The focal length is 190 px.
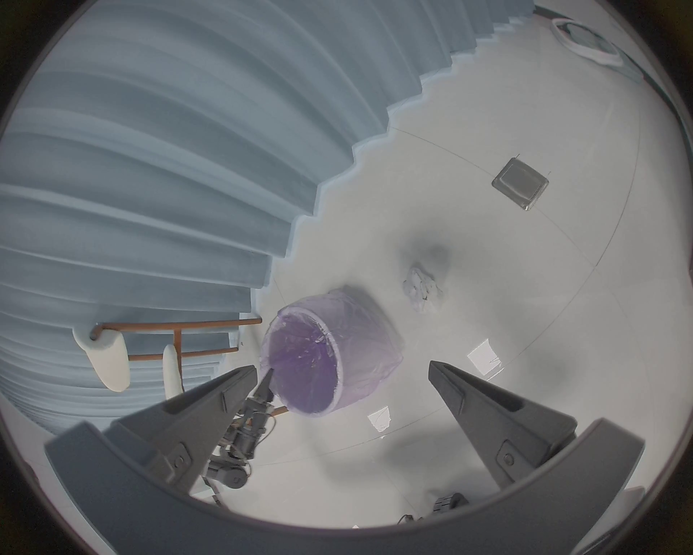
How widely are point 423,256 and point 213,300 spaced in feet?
2.783

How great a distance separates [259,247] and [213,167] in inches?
12.68

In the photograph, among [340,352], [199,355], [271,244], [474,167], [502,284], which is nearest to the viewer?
[340,352]

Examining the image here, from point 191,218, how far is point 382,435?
862mm

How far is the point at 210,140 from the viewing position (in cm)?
34.8

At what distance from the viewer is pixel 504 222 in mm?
353

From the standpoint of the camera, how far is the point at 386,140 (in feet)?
1.846

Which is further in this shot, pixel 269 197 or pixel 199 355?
pixel 199 355

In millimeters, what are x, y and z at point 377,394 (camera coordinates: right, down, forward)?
(93, 339, 486)

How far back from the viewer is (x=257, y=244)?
2.098 feet

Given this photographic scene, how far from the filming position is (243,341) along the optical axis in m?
0.954

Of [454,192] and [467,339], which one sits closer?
[467,339]

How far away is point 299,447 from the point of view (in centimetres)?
63.4

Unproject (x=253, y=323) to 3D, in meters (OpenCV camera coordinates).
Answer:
(-0.439, 0.216, 0.821)

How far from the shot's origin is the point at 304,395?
0.386 meters

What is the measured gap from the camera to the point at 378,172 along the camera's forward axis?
57.1 cm

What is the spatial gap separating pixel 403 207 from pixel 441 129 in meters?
0.301

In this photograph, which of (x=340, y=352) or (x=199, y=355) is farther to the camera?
(x=199, y=355)

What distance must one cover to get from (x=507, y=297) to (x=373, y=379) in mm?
347

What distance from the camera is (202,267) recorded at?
0.585m

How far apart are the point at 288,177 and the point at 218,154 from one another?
0.246 meters

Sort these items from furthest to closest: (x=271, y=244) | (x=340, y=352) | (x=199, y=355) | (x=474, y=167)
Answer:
1. (x=199, y=355)
2. (x=271, y=244)
3. (x=474, y=167)
4. (x=340, y=352)

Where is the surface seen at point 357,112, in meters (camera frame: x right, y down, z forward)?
(0.038, -0.521, 0.472)
